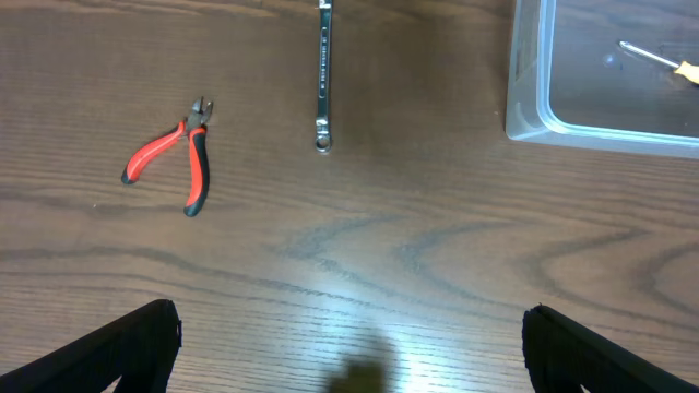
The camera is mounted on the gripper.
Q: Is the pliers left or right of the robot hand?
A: Left
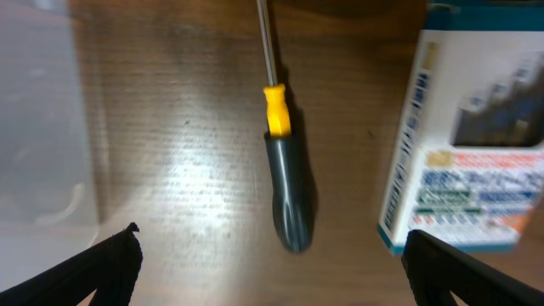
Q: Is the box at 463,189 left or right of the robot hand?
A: Right
